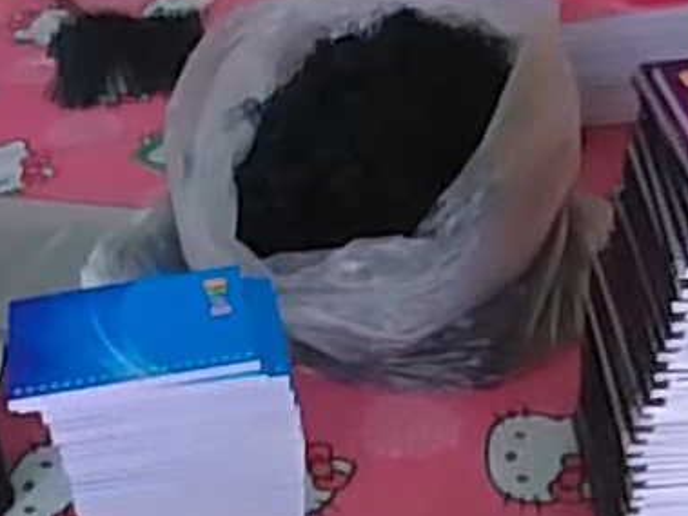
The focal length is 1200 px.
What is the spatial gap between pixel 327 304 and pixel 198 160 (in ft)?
0.550

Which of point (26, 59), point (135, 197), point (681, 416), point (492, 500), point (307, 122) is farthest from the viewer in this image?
point (26, 59)

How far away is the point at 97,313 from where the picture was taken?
0.663 meters

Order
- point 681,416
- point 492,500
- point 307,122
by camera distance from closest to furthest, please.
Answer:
point 681,416, point 492,500, point 307,122

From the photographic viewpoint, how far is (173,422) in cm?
63.6

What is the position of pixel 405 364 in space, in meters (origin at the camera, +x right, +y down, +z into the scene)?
(0.043, 0.075, 0.844)

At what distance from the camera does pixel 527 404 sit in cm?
83.7

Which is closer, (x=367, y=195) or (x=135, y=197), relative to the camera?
(x=367, y=195)

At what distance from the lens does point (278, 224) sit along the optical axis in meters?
0.804

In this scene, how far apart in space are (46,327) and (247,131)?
28.2 cm

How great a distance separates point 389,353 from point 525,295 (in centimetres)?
11.6

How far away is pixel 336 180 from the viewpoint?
2.700ft

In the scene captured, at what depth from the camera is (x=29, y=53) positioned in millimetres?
1247

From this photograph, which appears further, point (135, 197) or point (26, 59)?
point (26, 59)

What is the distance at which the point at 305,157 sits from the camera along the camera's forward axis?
843 mm

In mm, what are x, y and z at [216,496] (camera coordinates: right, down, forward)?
(-74, 138, 690)

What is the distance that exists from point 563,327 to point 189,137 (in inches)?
12.40

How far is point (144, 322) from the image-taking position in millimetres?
656

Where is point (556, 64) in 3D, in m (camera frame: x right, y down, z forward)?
(0.159, -0.145, 0.904)

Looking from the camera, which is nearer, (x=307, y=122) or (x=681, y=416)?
(x=681, y=416)

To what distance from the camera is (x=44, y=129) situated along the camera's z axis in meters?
1.131

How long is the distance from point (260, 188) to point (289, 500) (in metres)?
0.230

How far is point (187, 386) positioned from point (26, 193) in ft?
1.635
